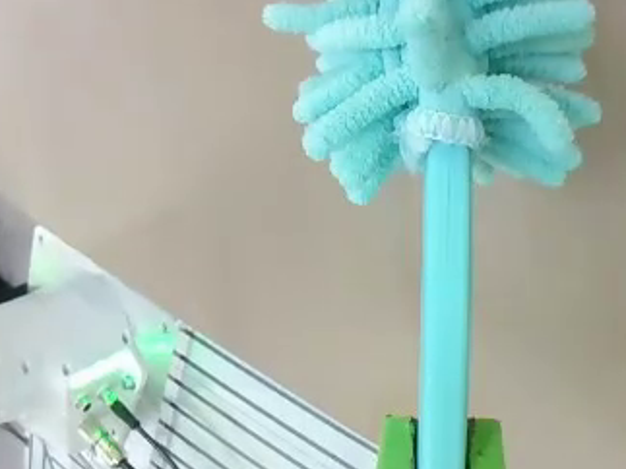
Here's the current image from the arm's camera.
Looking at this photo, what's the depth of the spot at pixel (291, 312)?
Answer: 43.2 cm
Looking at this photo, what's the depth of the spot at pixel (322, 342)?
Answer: 42.2 cm
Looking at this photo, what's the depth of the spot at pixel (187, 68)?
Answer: 44.9 cm
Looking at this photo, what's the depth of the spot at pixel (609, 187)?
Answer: 31.8 cm
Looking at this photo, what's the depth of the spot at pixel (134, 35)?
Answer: 47.1 cm
